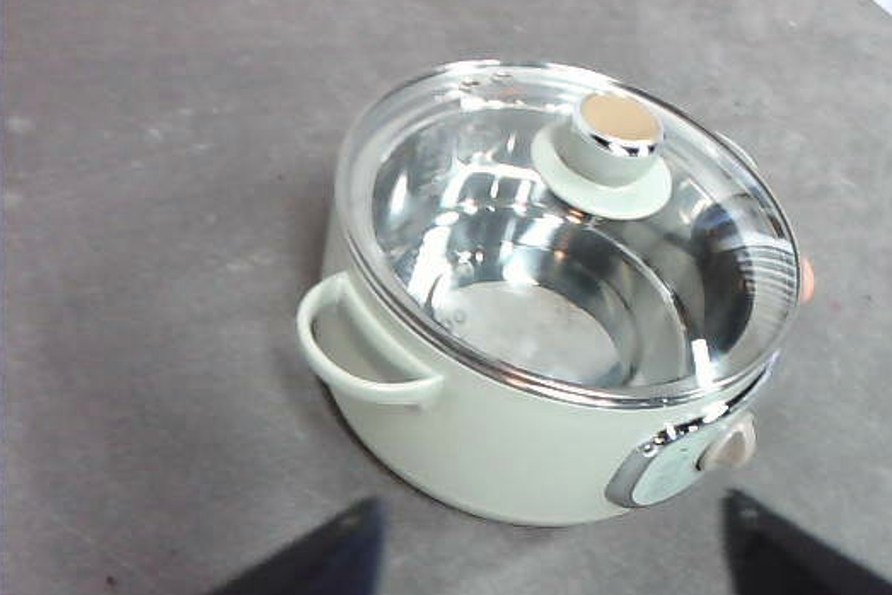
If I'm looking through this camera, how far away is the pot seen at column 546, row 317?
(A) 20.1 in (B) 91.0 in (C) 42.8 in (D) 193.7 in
(A) 20.1 in
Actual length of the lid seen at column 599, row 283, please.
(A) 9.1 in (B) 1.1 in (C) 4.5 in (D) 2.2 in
(A) 9.1 in
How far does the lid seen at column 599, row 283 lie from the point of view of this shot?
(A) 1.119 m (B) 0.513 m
(B) 0.513 m
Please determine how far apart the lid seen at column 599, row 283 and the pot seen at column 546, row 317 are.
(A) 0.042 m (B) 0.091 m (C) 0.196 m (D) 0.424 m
(A) 0.042 m
